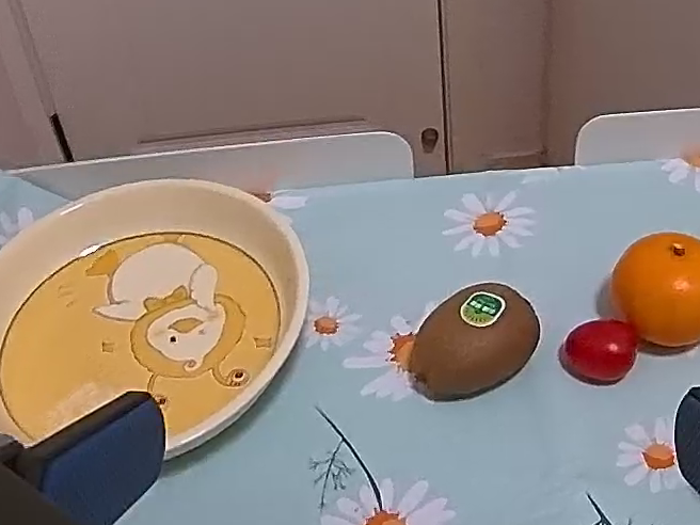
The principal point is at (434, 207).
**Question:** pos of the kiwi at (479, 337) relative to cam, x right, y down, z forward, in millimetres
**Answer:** (28, 56, 367)

